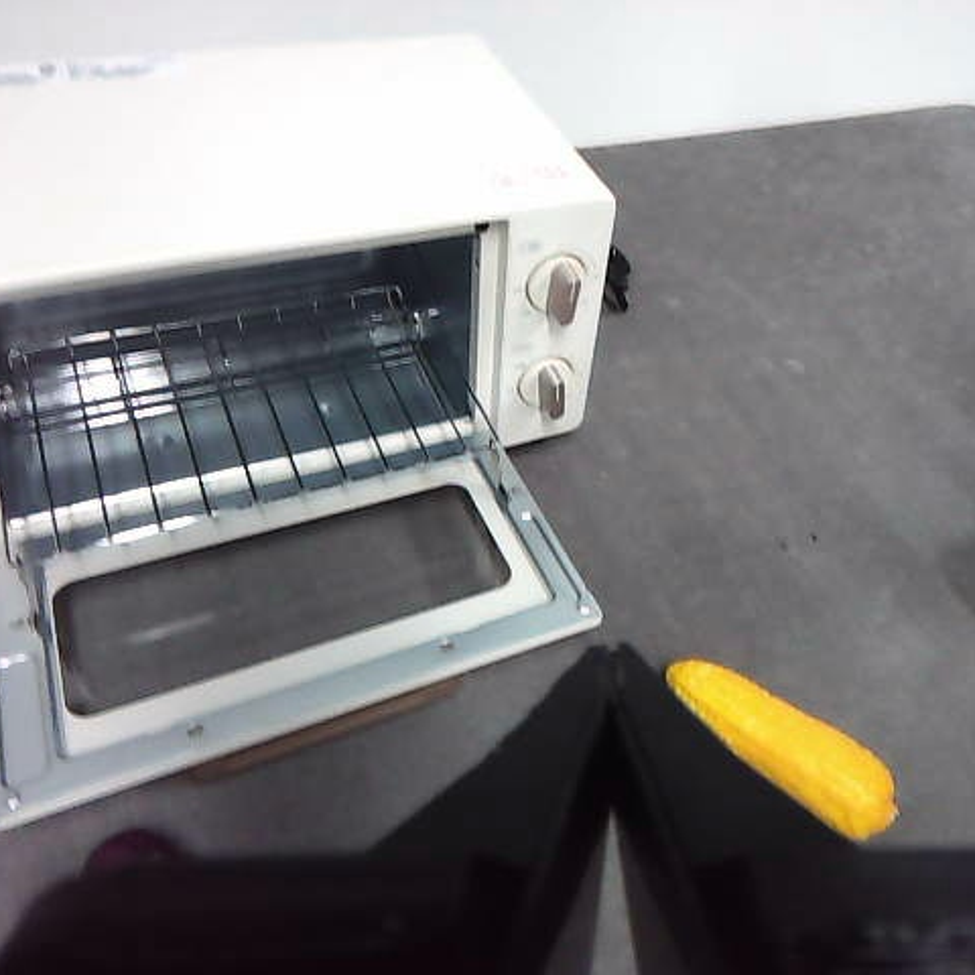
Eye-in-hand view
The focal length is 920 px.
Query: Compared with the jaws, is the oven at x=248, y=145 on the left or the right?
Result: Should be left.
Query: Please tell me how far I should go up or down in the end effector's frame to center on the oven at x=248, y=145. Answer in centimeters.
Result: The gripper should go 7.0 centimeters up.
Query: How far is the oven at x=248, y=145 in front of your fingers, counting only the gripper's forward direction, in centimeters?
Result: 39.8 centimeters along the approach axis.
